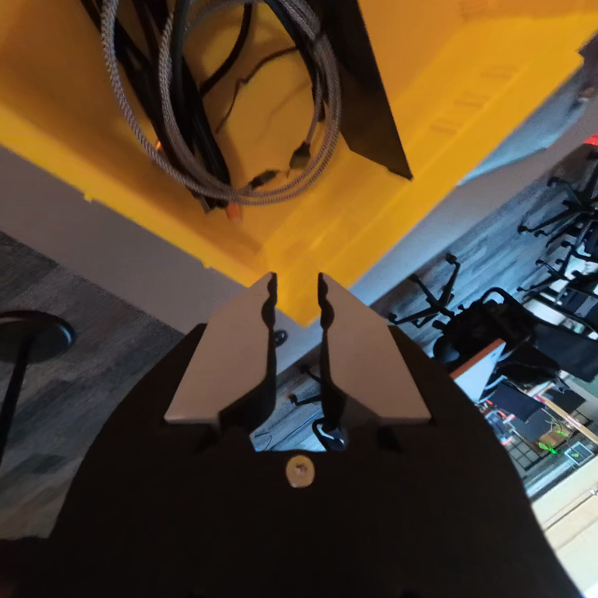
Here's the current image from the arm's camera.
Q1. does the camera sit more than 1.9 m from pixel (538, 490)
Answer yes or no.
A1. Yes

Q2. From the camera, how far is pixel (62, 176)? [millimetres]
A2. About 122 mm

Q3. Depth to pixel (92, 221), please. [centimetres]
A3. About 18.0 cm

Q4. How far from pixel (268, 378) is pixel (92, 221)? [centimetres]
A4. About 19.3 cm

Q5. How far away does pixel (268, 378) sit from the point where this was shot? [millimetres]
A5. About 73 mm

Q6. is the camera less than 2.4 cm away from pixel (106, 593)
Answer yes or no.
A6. No

